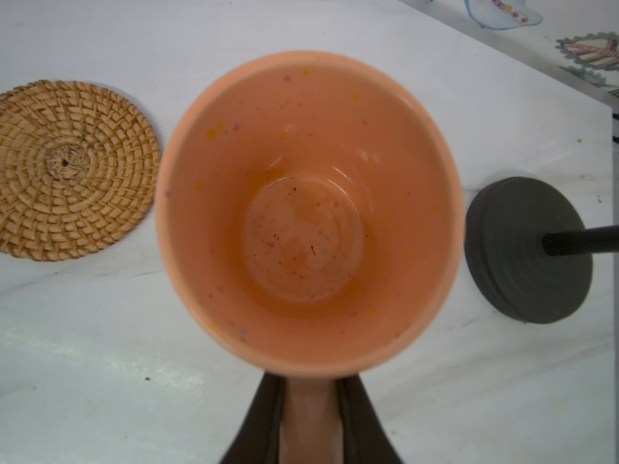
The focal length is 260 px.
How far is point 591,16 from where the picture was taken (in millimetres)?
247

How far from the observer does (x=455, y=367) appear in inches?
7.71

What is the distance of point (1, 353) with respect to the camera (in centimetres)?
14.1

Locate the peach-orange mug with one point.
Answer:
(308,201)

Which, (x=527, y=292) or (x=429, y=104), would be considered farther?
(x=429, y=104)

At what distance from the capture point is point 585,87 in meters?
0.295

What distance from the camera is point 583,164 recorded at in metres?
0.255

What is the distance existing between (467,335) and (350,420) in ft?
0.600

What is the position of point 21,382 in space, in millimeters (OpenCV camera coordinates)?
(-155, 75, 142)

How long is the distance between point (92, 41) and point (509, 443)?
399mm

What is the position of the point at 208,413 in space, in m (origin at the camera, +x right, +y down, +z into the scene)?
(-0.060, 0.100, 0.158)

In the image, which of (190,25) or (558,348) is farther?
(558,348)

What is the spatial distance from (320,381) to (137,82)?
0.683 ft

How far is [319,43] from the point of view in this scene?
0.691 ft

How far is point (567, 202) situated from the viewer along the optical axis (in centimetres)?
22.0

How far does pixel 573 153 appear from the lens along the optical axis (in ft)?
0.835

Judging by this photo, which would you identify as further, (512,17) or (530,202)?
(512,17)

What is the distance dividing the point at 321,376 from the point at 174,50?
22.2 centimetres
